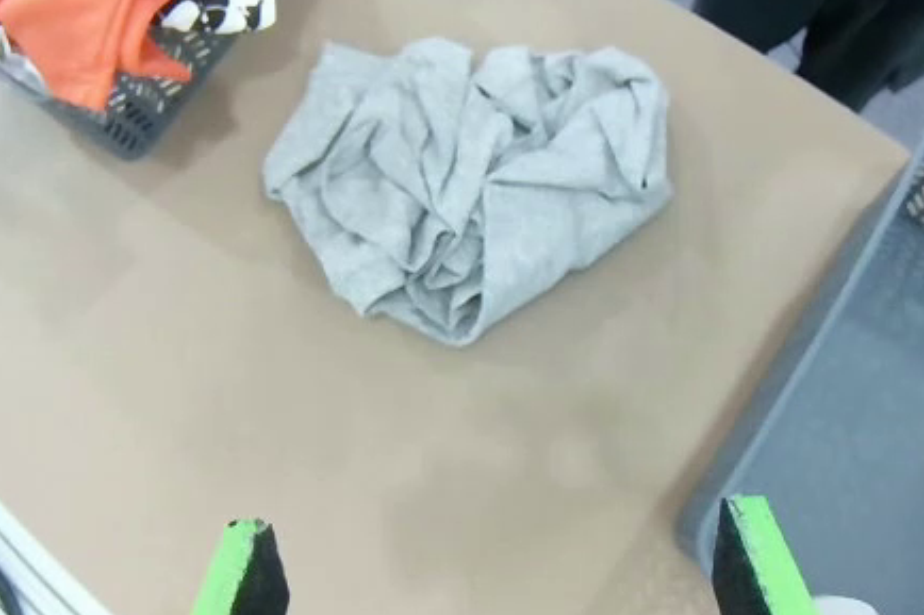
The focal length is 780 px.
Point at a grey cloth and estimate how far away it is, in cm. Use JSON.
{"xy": [448, 188], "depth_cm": 46.7}
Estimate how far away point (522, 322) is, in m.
0.495
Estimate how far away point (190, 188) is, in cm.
51.4
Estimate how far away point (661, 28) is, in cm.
53.9
